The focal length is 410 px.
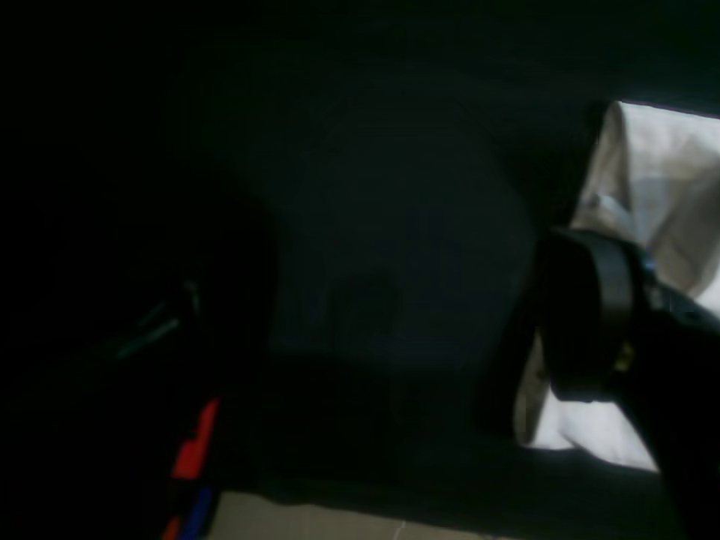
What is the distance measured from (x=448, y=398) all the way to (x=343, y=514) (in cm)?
8.4

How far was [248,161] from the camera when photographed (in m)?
0.207

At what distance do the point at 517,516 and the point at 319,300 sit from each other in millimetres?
158

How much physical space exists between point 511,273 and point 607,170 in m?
0.069

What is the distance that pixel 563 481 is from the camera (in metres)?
0.204

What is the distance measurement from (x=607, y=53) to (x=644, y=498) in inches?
9.21

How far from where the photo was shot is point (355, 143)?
201 millimetres

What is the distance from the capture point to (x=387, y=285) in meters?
0.206

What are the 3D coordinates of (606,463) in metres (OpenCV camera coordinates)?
(0.132, 0.105, 0.202)

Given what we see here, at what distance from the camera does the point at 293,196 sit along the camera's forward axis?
206mm

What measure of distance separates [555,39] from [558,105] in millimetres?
31

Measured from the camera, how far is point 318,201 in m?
0.205

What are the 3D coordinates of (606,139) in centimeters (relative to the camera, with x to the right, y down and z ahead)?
(12.1, -6.5, 18.7)

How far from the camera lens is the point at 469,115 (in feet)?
0.636

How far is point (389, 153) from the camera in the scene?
199 mm

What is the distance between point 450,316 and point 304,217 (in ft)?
0.289

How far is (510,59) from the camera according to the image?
19.0 cm

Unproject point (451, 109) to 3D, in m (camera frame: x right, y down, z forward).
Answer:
(0.045, -0.078, 0.195)
